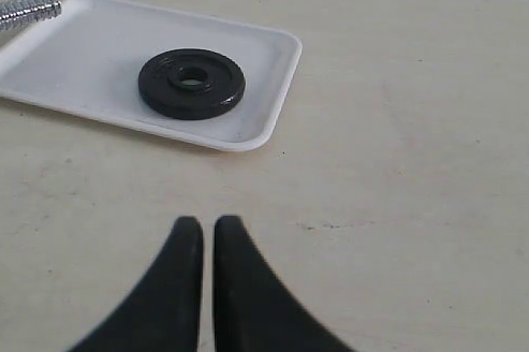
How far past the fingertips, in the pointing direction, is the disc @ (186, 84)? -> 34.1 centimeters
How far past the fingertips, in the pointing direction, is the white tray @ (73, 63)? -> 37.6 centimeters
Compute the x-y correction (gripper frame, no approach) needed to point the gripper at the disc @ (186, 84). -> 2.2 centimeters to the left, 6.9 centimeters down
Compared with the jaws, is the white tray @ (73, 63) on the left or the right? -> left
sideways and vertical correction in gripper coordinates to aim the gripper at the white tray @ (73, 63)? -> 12.7 centimeters to the left, 6.0 centimeters down
